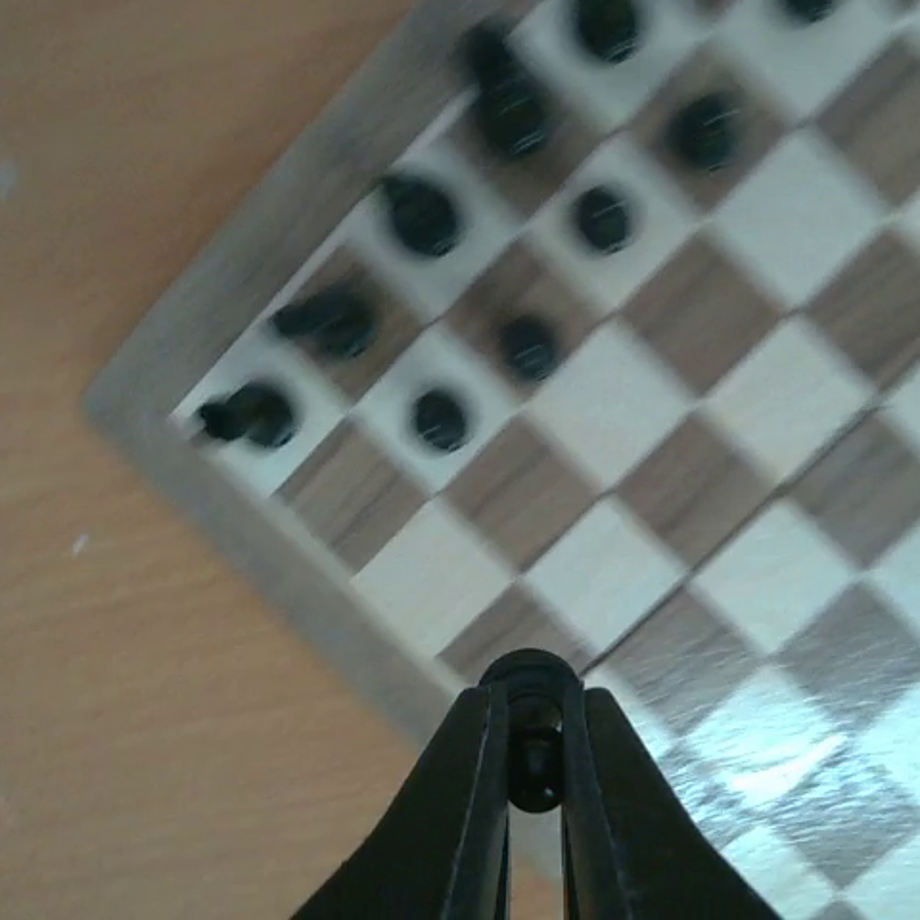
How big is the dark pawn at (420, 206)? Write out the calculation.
Physical size ≈ 2.0 cm
Edges: (410, 176), (437, 256)
Size in pixels = √((437 − 410)² + (256 − 176)²) = 84 px
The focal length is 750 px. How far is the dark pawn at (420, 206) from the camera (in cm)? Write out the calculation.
Distance from the camera = focal length × physical size ÷ size in pixels = 750 × 2.0 ÷ 84 = 17.9 cm
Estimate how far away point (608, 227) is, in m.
0.17
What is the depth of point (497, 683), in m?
0.10
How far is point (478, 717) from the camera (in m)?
0.08
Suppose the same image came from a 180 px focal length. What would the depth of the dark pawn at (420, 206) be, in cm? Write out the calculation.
Distance from the camera = focal length × physical size ÷ size in pixels = 180 × 2.0 ÷ 84 = 4.3 cm
